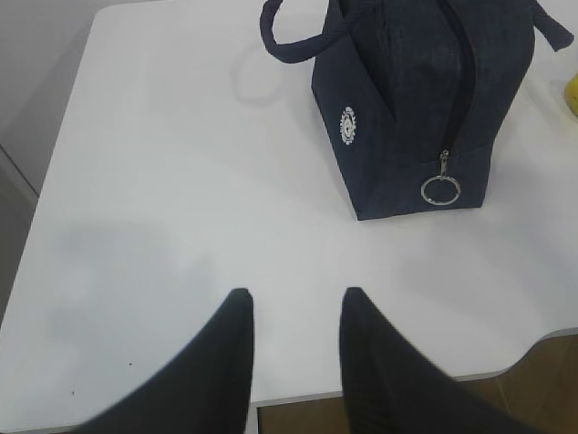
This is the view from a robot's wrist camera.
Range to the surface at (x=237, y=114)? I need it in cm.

51.1 centimeters

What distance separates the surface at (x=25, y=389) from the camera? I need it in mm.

346 millimeters

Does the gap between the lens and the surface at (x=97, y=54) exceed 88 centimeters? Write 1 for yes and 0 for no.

0

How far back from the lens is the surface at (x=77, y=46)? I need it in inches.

26.2 inches

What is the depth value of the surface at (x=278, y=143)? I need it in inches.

19.0 inches

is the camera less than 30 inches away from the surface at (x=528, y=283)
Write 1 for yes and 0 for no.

1

